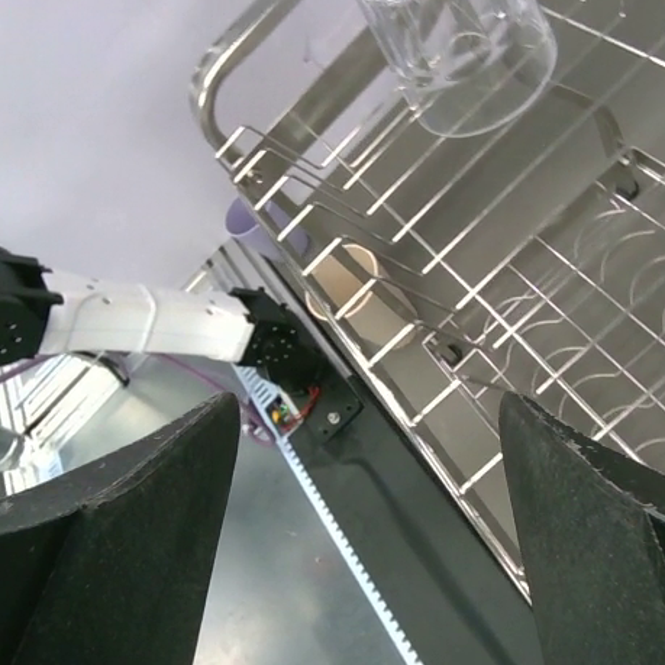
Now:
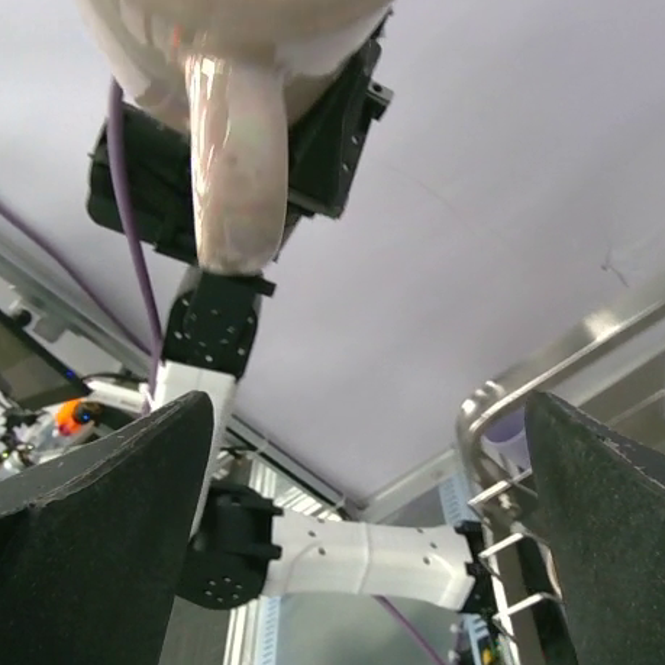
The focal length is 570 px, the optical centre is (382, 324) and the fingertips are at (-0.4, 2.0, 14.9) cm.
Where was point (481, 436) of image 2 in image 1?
[213, 106]
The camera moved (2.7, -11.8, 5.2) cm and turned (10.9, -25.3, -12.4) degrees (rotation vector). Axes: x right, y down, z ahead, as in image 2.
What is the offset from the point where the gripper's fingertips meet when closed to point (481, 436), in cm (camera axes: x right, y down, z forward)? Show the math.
Match in image 1: (213, 106)
Lens distortion: small
Without the rotation = (213, 106) rotated by (-10.9, 25.3, 12.4) degrees = (507, 224)
Disparity in y = 224 - 436 = -212 px
Pixels from centre = 224 - 324 = -100 px
Depth = (focal length · move down - pixels from centre · move ahead) / disparity = (570 · (-11.8) - (-100) · 5.2) / (-212) = (-6726 - (-520)) / (-212) = -6206 / (-212) = 29.3 cm
Right of the camera = (x - centre x) · depth / focal length = (481 - 382) · 29.3 / 570 = 5.1 cm
Down from the camera = (y - centre y) · depth / focal length = (436 - 324) · 29.3 / 570 = 5.8 cm
From the fingertips = (right, down, depth) - fingertips = (5.1, 5.8, 29.3) - (-0.4, 2.0, 14.9) = (5.5, 3.8, 14.4) cm
Between the fingers? no
